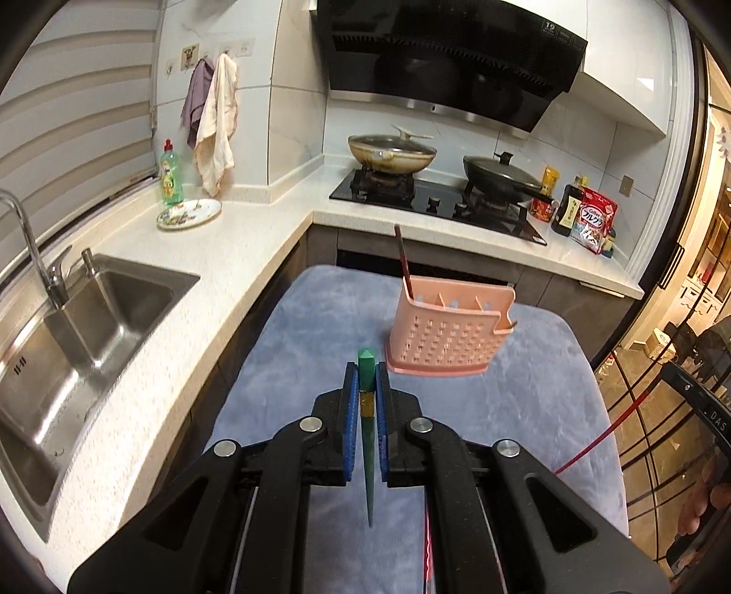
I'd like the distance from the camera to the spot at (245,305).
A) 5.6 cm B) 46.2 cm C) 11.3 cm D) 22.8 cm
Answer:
B
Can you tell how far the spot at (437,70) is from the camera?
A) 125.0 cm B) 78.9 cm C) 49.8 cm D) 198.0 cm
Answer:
B
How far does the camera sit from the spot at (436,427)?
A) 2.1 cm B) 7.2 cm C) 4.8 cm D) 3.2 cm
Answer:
B
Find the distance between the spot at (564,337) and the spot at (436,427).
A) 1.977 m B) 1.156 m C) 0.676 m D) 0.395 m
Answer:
C
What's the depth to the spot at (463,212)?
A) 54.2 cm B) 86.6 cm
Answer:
B
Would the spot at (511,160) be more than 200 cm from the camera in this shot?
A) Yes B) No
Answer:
B
